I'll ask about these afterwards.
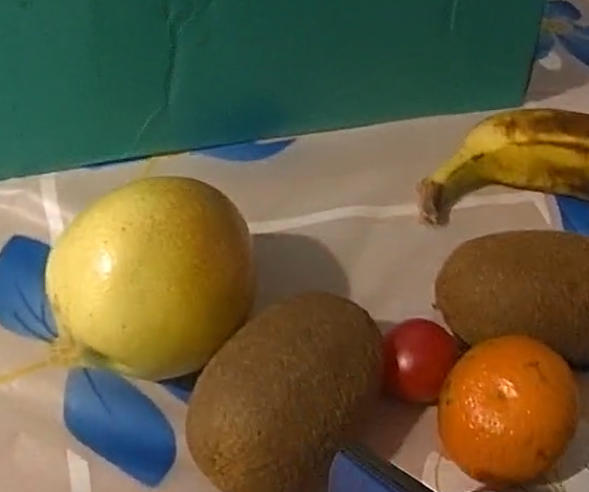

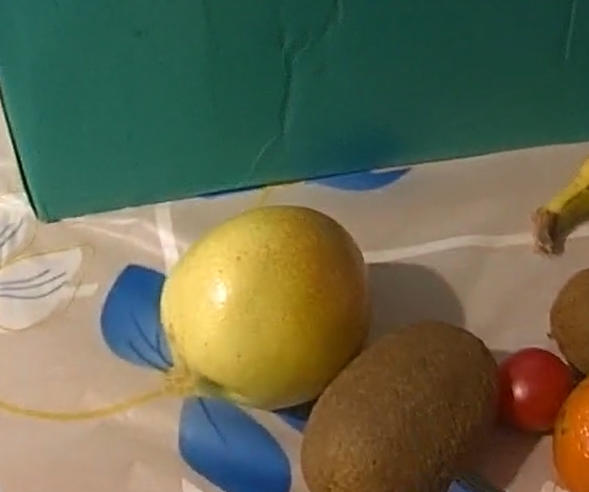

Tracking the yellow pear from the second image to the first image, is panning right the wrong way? yes
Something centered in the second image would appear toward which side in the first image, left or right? left
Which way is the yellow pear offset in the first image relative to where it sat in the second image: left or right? left
